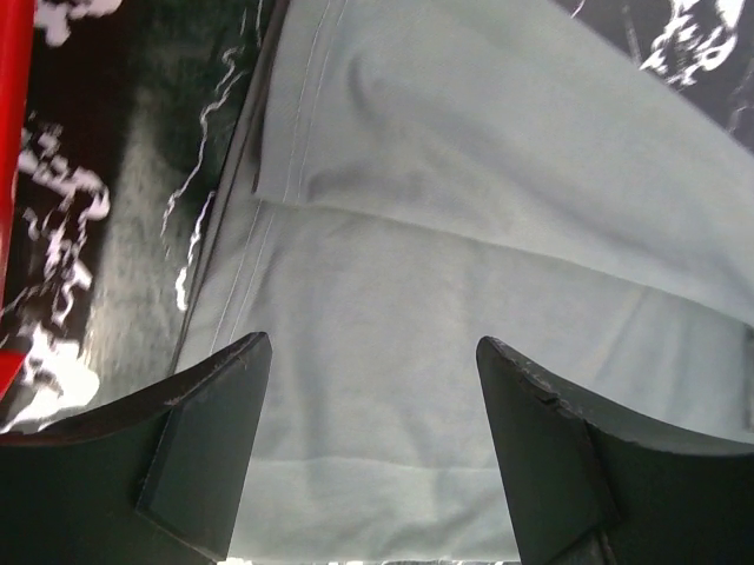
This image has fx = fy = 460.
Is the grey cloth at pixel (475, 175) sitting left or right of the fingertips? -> Right.
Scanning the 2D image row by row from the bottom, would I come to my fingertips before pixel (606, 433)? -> No.
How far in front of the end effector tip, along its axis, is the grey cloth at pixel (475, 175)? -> Approximately 10.0 centimeters.
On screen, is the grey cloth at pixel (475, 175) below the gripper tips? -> No.
